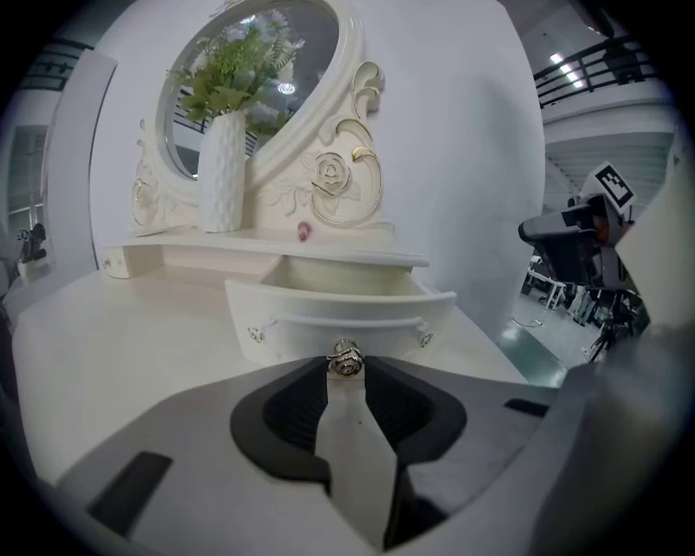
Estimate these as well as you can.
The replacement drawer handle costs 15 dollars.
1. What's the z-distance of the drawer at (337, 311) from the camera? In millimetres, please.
Around 101 mm
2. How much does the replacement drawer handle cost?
15 dollars
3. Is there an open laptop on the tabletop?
No, there isn't.
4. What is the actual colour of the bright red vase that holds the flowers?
White
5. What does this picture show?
A gripper is in front of a white dressing table with an open drawer, an ornate mirror and a vase of flowers.
